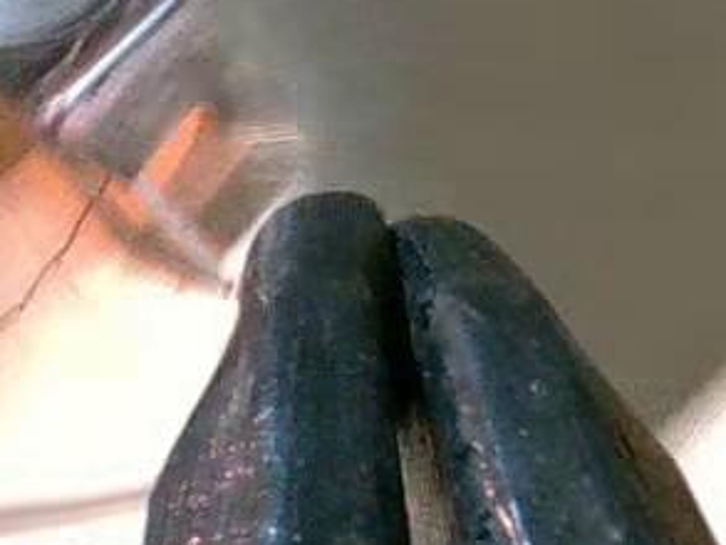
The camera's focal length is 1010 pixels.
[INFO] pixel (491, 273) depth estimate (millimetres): 79
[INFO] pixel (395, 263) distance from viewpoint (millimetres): 86
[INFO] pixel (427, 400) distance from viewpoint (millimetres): 72
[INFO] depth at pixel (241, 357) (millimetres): 72
